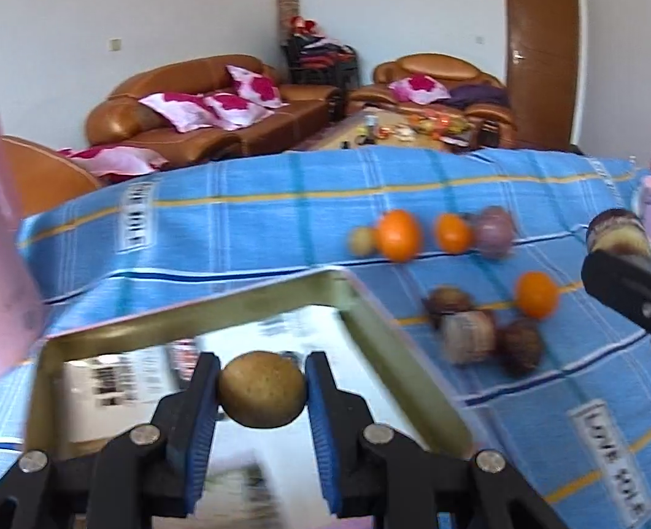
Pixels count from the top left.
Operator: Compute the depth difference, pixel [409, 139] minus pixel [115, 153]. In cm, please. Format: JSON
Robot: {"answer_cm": 59.1}
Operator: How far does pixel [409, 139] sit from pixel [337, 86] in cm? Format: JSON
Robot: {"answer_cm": 208.3}
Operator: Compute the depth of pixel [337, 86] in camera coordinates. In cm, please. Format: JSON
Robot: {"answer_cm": 347.6}
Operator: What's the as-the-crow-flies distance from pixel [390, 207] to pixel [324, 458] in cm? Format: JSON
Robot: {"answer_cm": 30.8}
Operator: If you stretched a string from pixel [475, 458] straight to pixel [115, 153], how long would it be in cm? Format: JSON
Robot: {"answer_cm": 143.2}
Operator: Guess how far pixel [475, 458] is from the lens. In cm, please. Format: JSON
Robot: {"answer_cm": 7.2}
